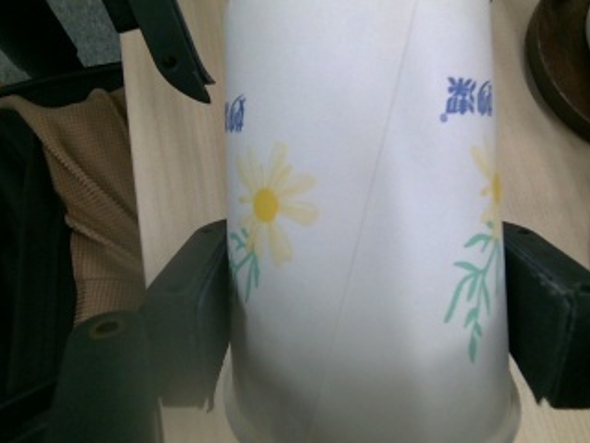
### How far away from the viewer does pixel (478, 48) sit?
2.3in

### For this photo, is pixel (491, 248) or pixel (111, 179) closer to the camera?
pixel (491, 248)

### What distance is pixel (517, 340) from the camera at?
2.8in

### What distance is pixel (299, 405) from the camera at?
2.4in

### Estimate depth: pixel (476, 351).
2.3in

